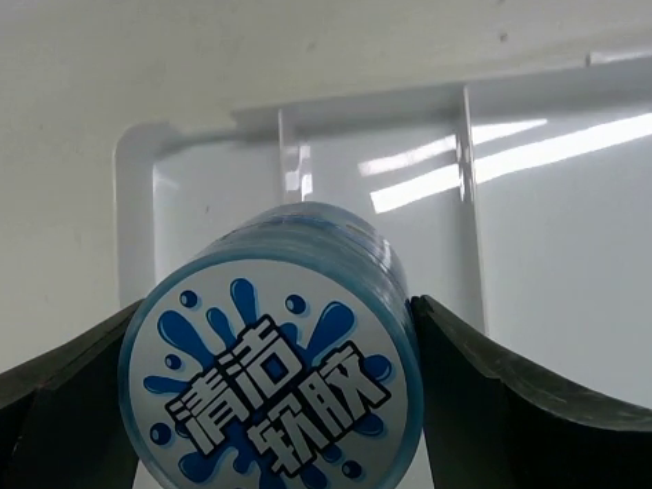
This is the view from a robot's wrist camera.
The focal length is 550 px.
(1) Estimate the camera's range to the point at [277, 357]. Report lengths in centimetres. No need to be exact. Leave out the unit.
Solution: 10
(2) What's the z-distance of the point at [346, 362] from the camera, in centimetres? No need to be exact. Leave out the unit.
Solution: 10
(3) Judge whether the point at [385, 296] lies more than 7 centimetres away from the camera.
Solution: yes
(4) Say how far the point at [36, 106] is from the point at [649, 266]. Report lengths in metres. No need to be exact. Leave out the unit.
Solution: 0.32
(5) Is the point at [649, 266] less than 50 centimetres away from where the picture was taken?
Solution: yes
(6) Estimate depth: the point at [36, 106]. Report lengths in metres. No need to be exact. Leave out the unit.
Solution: 0.30
